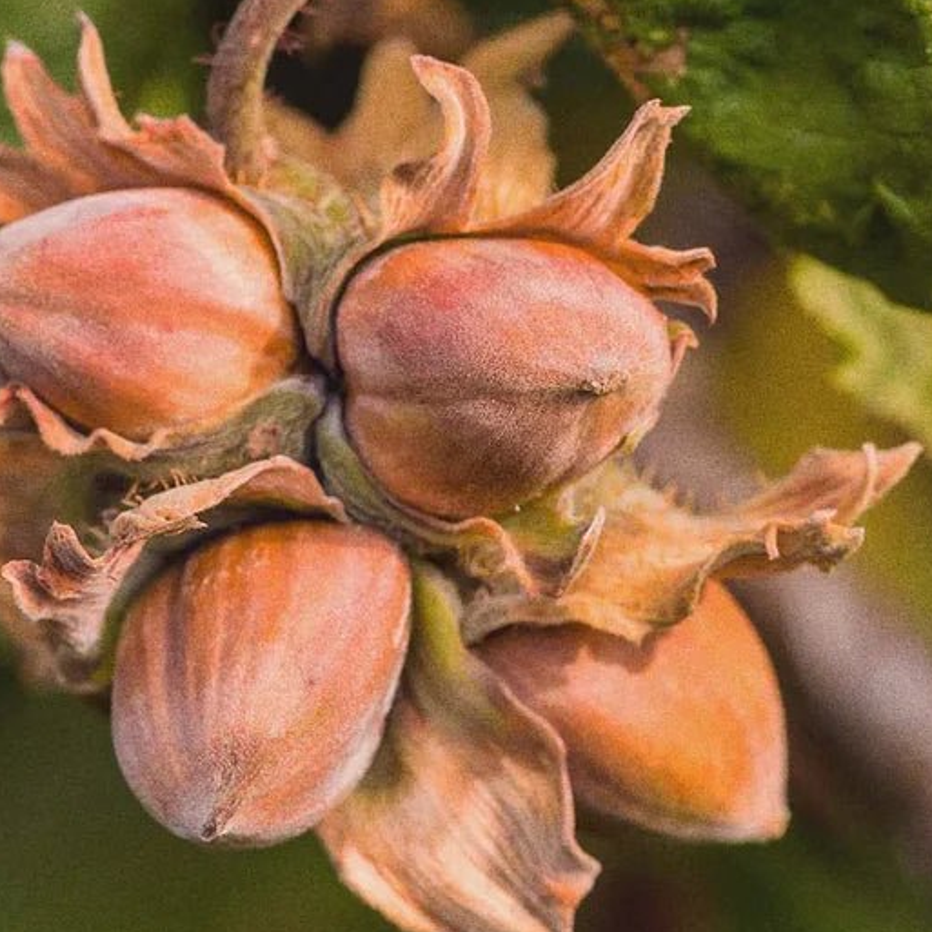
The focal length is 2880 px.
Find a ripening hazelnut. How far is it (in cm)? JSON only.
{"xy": [128, 307], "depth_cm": 14.8}
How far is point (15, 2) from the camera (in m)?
0.198
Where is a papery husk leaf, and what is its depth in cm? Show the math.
Pixel: (665, 544)
Opposite edges: (469, 591), (916, 456)
Size in the image = √((916 − 469)² + (591 − 456)²) = 467 px
True size ≈ 2.5 cm
Distance = focal length × true size ÷ size in the image = 2880 × 2.5 ÷ 467 = 15.4 cm
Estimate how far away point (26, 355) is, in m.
0.149
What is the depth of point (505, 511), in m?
0.148
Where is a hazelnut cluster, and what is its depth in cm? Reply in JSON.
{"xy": [362, 485], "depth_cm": 14.9}
